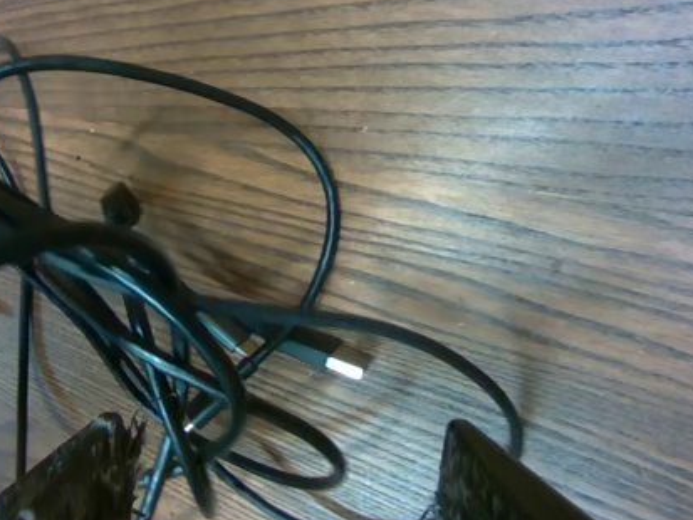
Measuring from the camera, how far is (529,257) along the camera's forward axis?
18.0 cm

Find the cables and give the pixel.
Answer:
[150, 297]

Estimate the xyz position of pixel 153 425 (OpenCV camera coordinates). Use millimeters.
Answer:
(-90, 77, 247)

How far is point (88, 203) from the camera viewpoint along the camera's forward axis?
0.815ft

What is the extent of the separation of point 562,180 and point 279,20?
0.384 ft

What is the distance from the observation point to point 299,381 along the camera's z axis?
0.708ft

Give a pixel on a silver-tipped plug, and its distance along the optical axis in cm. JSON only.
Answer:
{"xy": [341, 363], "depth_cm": 20.7}

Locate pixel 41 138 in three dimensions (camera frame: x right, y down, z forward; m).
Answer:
(-0.152, -0.060, 0.255)

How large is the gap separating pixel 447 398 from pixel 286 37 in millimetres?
145

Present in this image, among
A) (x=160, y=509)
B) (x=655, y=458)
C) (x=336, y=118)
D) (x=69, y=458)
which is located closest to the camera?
(x=69, y=458)

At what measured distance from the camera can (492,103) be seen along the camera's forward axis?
17.9 centimetres

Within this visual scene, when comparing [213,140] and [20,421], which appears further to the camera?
[20,421]

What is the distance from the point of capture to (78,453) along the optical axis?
0.074 m

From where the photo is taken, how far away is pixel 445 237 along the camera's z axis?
18.9 cm

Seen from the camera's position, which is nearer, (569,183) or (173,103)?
(569,183)

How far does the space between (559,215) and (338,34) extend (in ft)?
0.324

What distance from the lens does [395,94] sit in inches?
7.49

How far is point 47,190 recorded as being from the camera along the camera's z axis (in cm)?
25.7

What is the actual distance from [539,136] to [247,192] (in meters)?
0.108
